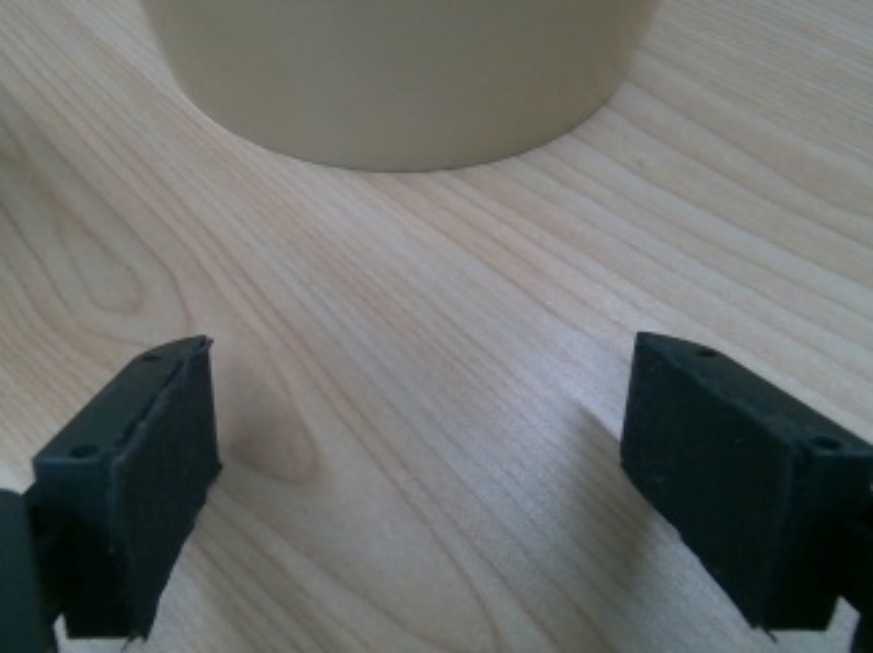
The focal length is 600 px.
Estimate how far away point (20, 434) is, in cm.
10.6
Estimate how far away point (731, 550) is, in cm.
6.9
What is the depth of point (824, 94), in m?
0.15
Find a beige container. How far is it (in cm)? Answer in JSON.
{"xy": [361, 83], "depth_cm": 11.8}
